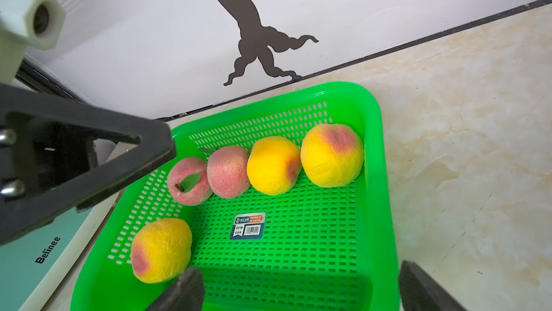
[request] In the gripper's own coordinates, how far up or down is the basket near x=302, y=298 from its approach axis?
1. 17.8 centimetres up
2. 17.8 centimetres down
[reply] 2. 17.8 centimetres down
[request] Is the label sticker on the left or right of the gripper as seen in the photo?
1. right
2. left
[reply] 2. left
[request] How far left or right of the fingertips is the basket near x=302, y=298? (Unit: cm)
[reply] 0.1 centimetres to the right
